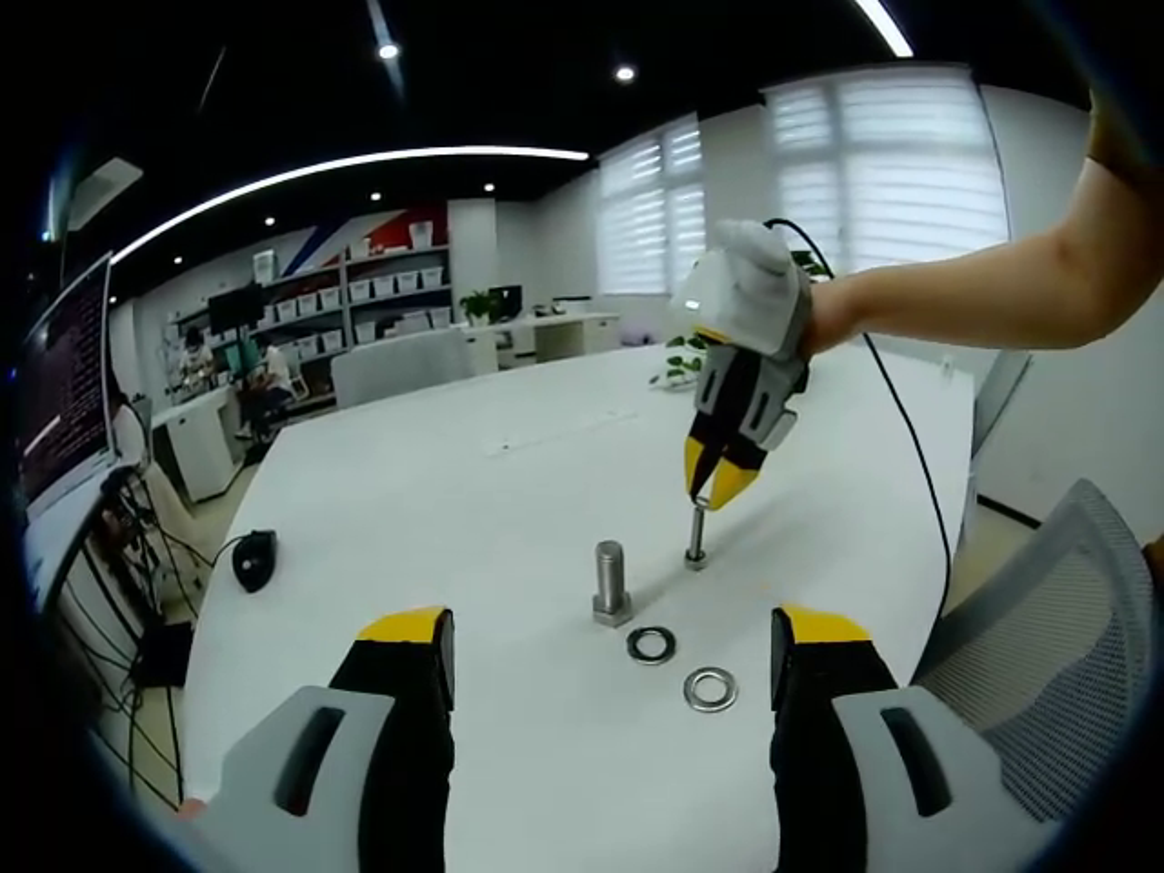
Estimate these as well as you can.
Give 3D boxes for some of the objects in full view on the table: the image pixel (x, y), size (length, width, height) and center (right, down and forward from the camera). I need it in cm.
1. silver metal bolt: [612, 604], [2.7, 1.8, 6.6], [2.0, 10.8, 25.7] cm

